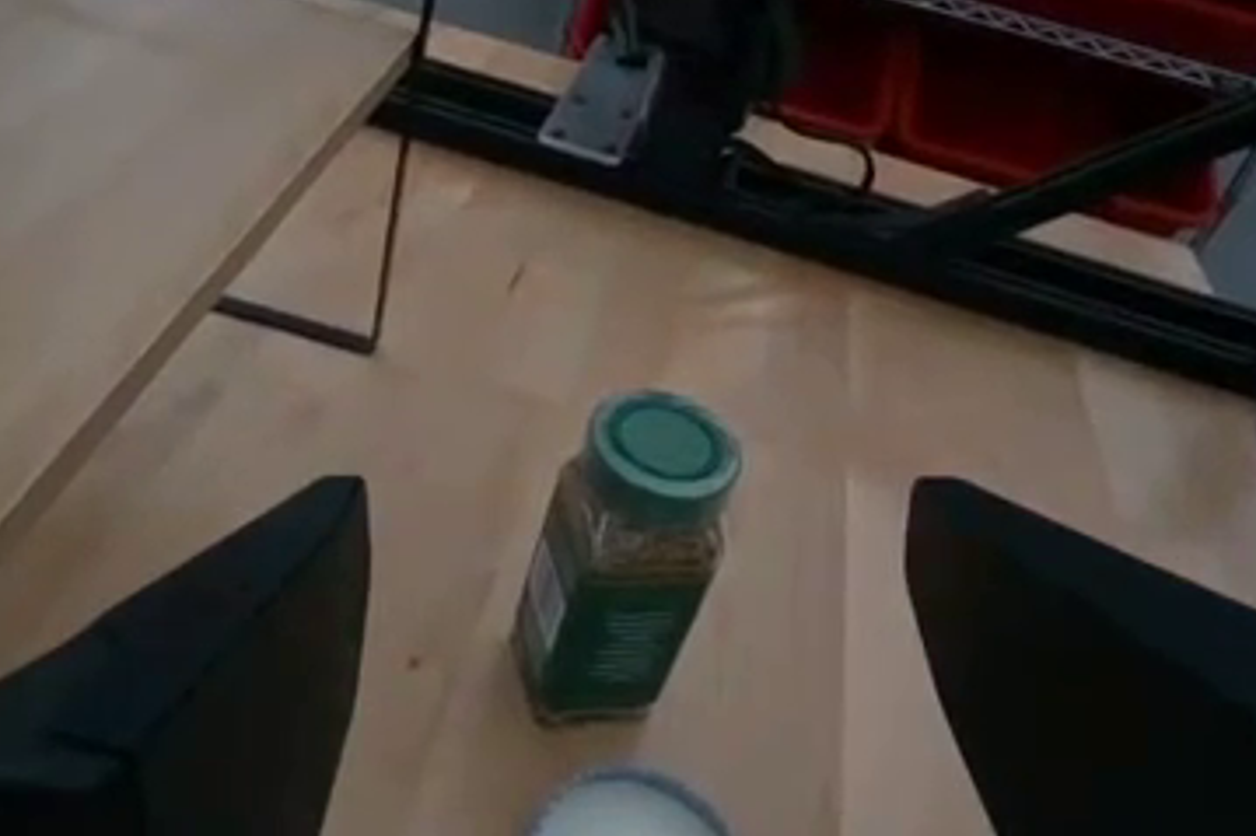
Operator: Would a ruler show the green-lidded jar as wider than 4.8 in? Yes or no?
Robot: no
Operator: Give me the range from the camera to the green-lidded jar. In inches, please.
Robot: Depth: 12.6 in.
